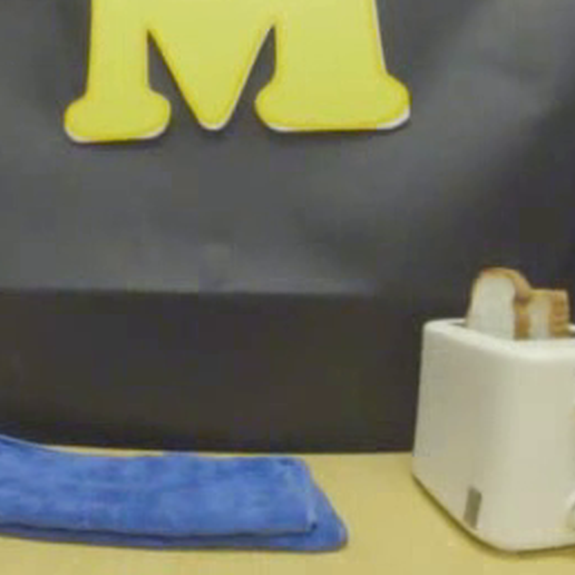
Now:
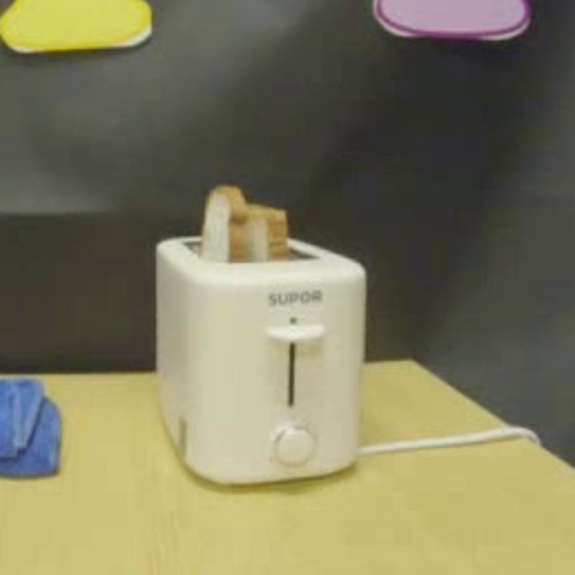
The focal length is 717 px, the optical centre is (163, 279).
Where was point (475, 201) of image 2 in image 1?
out of view
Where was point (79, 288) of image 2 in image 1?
[332, 368]
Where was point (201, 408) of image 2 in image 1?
[497, 479]
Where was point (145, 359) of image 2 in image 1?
[401, 439]
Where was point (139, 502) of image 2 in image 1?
[430, 571]
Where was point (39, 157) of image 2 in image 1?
[303, 234]
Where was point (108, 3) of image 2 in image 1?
[367, 84]
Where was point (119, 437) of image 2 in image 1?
[392, 511]
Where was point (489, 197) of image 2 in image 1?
out of view
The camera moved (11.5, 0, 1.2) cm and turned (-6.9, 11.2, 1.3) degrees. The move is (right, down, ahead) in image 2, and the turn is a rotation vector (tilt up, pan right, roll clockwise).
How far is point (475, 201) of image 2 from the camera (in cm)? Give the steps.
In image 1: out of view, so can't triangulate
Depth ~ 64.0 cm
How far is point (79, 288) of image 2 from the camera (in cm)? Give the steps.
In image 1: (332, 368)
Lens distortion: too large to triangulate
Depth ~ 68.2 cm
